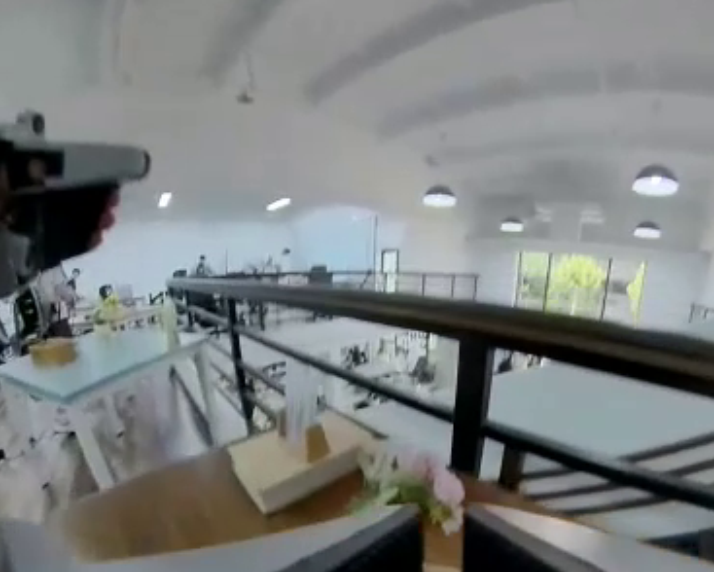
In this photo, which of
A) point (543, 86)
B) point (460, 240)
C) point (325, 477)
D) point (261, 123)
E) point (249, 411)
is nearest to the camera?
point (325, 477)

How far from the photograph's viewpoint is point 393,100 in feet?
13.713

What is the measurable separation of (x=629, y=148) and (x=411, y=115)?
3447 mm

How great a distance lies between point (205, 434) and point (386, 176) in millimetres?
4988

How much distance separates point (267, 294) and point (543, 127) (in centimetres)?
471.7

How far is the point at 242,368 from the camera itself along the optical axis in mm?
1539

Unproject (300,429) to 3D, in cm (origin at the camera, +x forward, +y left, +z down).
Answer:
(49.6, 11.0, 24.6)

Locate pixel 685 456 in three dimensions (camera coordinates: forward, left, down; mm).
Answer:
(729, -1680, 836)

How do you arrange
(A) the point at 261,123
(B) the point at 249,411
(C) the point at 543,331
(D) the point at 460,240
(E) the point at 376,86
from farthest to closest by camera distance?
1. (D) the point at 460,240
2. (A) the point at 261,123
3. (E) the point at 376,86
4. (B) the point at 249,411
5. (C) the point at 543,331

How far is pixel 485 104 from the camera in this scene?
3.753 m

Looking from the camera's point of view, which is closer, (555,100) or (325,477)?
(325,477)

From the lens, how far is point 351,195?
17.973 feet

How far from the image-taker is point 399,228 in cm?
601.9

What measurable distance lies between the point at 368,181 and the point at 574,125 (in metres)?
3.529

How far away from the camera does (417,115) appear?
14.574 ft

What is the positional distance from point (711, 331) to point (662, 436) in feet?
2.057

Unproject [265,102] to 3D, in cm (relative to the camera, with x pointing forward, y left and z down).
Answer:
(422.6, 141.4, -264.3)

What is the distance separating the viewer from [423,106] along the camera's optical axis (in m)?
4.175

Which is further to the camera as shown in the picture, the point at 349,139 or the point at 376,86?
the point at 349,139

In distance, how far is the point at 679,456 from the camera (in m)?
0.755

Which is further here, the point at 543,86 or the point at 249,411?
the point at 543,86

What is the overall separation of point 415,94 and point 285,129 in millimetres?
2120

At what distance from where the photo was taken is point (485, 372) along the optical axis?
0.470 m
